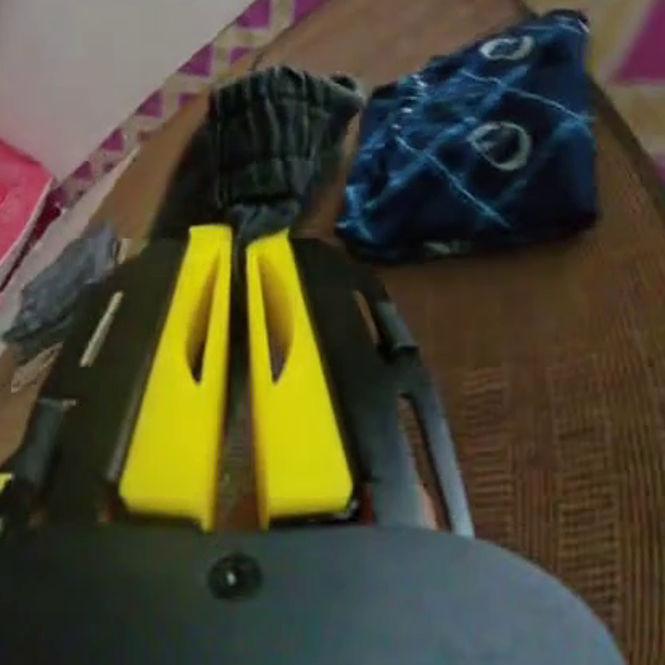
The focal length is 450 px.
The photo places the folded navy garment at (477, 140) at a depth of forty-one centimetres.
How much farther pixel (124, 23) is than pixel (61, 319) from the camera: seventy-nine centimetres.
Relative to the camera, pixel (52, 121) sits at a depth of two hundred twenty-eight centimetres.
